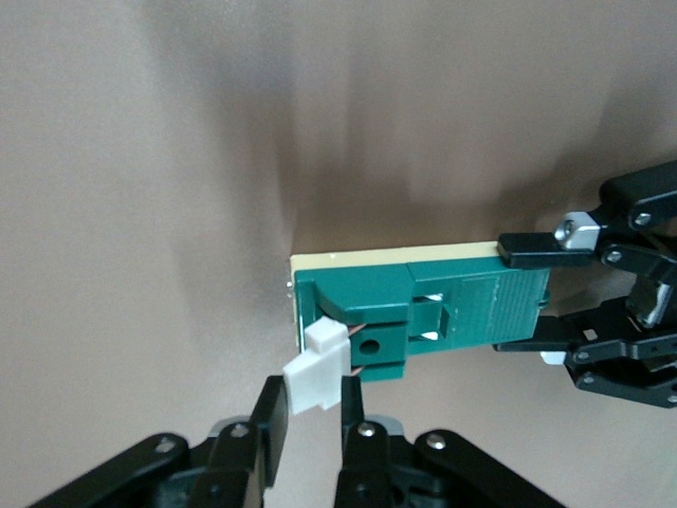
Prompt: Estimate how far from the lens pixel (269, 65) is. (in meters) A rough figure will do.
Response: The depth is 0.15 m.

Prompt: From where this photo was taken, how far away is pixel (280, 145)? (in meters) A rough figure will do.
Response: Around 0.17 m.

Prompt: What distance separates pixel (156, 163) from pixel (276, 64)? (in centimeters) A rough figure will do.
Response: Roughly 6 cm.

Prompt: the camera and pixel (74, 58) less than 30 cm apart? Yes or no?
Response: Yes

